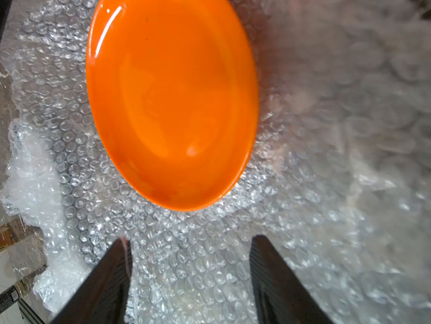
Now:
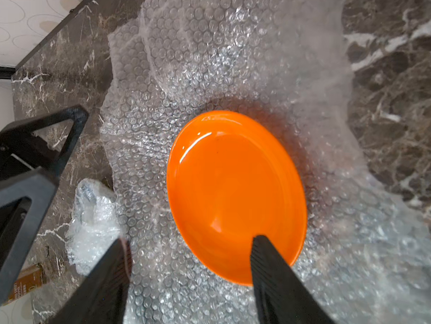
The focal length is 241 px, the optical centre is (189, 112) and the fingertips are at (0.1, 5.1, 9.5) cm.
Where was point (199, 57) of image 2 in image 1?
out of view
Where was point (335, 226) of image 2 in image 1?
[297, 101]
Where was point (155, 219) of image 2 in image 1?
[80, 139]
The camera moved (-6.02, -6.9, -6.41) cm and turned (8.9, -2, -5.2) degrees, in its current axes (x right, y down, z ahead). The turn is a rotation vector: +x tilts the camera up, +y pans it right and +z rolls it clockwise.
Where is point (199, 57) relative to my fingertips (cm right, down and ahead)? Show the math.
Same point in image 1: out of view, so can't triangulate
Depth by eye ~ 26.8 cm
Right of the camera ~ 1.1 cm
Down from the camera ~ -5.7 cm
From the fingertips = (right, down, depth) - fingertips = (1.1, -5.7, 26.8) - (0.1, 5.1, 9.5) = (1.0, -10.8, 17.3) cm
Would closing now pinch that exact spot? no
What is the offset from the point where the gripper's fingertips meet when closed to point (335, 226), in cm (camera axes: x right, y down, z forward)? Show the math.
Same point in image 1: (297, 101)
Lens distortion: small, but non-square pixels can throw off triangulation
Depth by eye ~ 18.9 cm
Right of the camera ~ 11.4 cm
Down from the camera ~ 8.4 cm
From the fingertips = (right, down, depth) - fingertips = (11.4, 8.4, 18.9) - (0.1, 5.1, 9.5) = (11.3, 3.3, 9.4) cm
Would closing now pinch that exact spot? no
